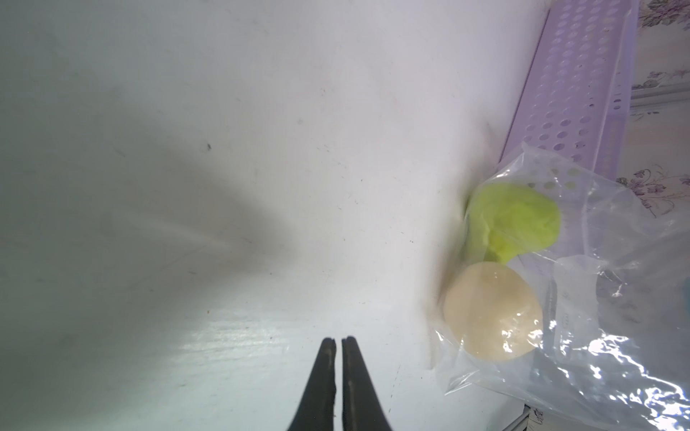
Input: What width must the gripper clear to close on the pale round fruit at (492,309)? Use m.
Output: 0.067 m.
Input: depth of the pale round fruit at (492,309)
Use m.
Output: 0.181 m.
